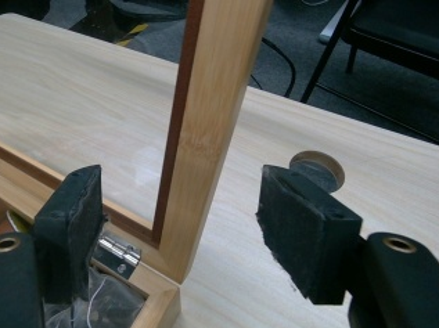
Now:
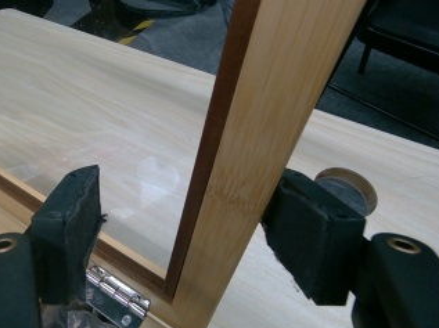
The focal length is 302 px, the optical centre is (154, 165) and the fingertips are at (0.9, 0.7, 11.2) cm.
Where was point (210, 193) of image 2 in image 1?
[182, 144]
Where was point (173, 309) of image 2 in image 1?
[160, 253]
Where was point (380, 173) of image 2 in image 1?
[347, 155]
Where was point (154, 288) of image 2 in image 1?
[144, 237]
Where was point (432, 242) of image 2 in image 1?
[391, 212]
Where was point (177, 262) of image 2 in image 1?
[160, 212]
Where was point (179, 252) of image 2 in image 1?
[161, 205]
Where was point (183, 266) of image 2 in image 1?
[165, 214]
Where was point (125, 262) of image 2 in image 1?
[120, 218]
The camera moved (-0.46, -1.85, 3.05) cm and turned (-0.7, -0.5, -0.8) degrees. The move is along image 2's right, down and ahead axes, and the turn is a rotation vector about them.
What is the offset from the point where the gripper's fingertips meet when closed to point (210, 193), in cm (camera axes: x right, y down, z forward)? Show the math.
In image 1: (182, 144)
Lens distortion: small
With the camera's turn undone = (182, 144) rotated by (0.7, 0.5, 0.8) degrees = (185, 141)
Disparity in y = 141 - 193 = -52 px
Pixels from centre = 141 - 165 = -24 px
Depth = (focal length * move down - pixels from centre * move ahead) / disparity = (302 * (-1.85) - (-24) * 3.05) / (-52) = (-558.7 - (-73.2)) / (-52) = -485.5 / (-52) = 9.3 cm
Right of the camera = (x - centre x) * depth / focal length = (210 - 154) * 9.3 / 302 = 1.7 cm
Down from the camera = (y - centre y) * depth / focal length = (193 - 165) * 9.3 / 302 = 0.9 cm
Offset = (right, down, depth) - fingertips = (1.7, 0.9, 9.3) - (0.9, 0.7, 11.2) = (0.8, 0.2, -1.9) cm
If I closed now, would that point be between the fingertips? yes
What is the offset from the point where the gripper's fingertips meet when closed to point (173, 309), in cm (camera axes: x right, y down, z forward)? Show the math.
In image 1: (160, 253)
Lens distortion: small
With the camera's turn undone = (160, 253) rotated by (0.7, 0.5, 0.8) degrees = (161, 249)
Disparity in y = 249 - 309 = -60 px
Pixels from centre = 249 - 165 = 84 px
Depth = (focal length * move down - pixels from centre * move ahead) / disparity = (302 * (-1.85) - 84 * 3.05) / (-60) = (-558.7 - 256.2) / (-60) = -814.9 / (-60) = 13.6 cm
Right of the camera = (x - centre x) * depth / focal length = (173 - 154) * 13.6 / 302 = 0.9 cm
Down from the camera = (y - centre y) * depth / focal length = (309 - 165) * 13.6 / 302 = 6.5 cm
Offset = (right, down, depth) - fingertips = (0.9, 6.5, 13.6) - (0.9, 0.7, 11.2) = (0.0, 5.8, 2.4) cm
If I closed now, would that point be between the fingertips? no
